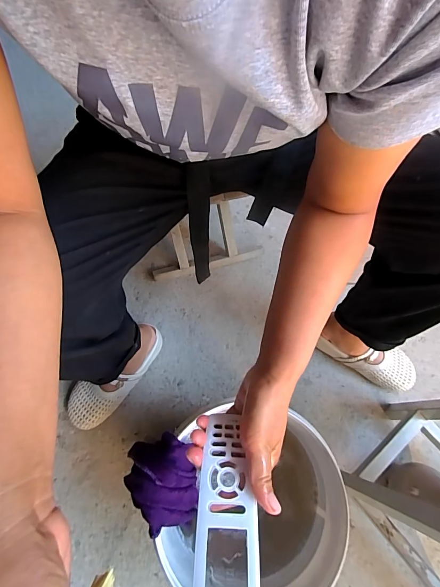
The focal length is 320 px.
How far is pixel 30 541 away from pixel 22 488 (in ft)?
0.079

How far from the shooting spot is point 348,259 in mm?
334

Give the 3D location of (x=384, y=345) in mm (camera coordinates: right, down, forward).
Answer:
(316, 100, 620)

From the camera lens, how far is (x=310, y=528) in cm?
50.0

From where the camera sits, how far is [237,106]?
22.6 cm

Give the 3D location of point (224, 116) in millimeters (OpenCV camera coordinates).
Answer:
(3, -129, 236)

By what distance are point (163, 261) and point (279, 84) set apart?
0.664 m

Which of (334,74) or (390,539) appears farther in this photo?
(390,539)

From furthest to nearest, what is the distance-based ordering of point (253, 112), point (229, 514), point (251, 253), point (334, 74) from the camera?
point (251, 253)
point (229, 514)
point (253, 112)
point (334, 74)

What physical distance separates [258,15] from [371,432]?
0.761 meters

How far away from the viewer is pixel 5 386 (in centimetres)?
18.4

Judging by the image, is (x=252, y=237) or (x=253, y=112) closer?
(x=253, y=112)

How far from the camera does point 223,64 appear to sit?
172 millimetres

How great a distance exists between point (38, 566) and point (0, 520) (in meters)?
0.027

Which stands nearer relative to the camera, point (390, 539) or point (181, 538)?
point (181, 538)

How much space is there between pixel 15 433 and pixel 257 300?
26.31 inches

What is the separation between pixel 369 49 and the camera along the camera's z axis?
6.16 inches

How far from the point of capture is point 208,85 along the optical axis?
217 millimetres

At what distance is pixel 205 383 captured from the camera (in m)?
0.730

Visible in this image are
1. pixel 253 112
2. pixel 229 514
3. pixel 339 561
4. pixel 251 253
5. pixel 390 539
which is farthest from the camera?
pixel 251 253

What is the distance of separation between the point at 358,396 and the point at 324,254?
0.524 m

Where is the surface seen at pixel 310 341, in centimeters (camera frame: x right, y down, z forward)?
(9.3, 4.9, 33.1)

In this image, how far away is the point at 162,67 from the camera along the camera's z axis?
20.6cm
